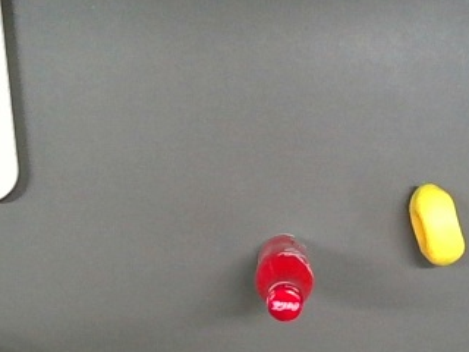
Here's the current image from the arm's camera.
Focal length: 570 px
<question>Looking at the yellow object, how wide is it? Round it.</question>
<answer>5cm.</answer>
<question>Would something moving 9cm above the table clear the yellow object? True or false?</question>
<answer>True.</answer>
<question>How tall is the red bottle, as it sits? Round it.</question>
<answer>16cm.</answer>
